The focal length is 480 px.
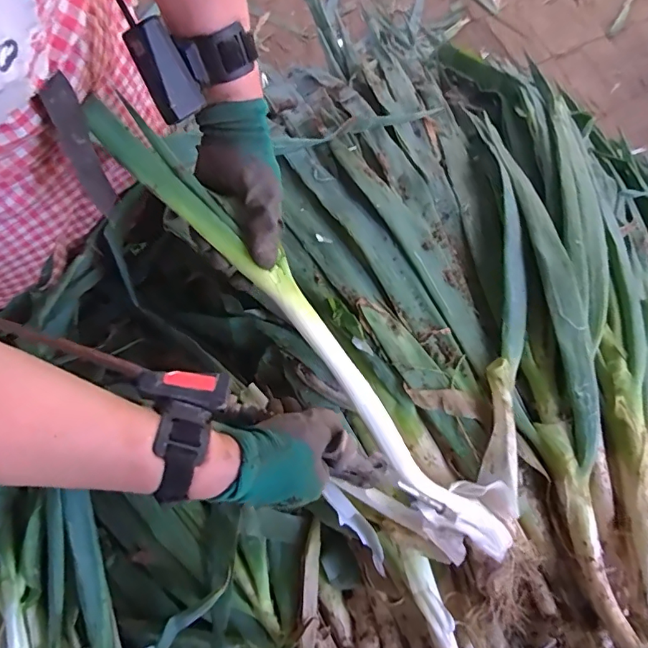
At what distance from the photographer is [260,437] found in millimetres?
368

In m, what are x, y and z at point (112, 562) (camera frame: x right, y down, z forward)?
(-0.308, 0.348, 0.705)

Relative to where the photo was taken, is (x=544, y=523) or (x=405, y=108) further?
(x=405, y=108)

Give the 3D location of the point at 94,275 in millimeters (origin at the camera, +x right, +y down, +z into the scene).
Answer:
(-321, -67, 675)

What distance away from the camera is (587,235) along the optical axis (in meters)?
0.60

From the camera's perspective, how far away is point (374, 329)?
538 mm

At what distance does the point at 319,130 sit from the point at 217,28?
0.27 meters

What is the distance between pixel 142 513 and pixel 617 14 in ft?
6.26

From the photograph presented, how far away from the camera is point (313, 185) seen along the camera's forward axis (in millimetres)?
593

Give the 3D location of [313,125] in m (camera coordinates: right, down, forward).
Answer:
(-0.014, -0.264, 0.643)

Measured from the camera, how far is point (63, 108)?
1.218 ft

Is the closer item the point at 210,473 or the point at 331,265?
the point at 210,473

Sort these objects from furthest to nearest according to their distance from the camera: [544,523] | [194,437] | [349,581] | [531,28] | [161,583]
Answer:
[531,28]
[161,583]
[349,581]
[544,523]
[194,437]

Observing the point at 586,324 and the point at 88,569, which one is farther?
the point at 88,569

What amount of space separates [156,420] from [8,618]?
0.60m

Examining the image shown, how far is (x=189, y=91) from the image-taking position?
38.2 cm

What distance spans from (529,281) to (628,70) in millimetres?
1324

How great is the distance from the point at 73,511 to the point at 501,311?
63.2 centimetres

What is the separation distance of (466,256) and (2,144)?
483 millimetres

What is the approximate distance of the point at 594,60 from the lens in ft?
4.96

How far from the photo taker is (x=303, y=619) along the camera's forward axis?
582mm

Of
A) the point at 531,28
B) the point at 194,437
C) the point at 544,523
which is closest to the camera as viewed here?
the point at 194,437

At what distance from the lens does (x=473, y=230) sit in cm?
60.6
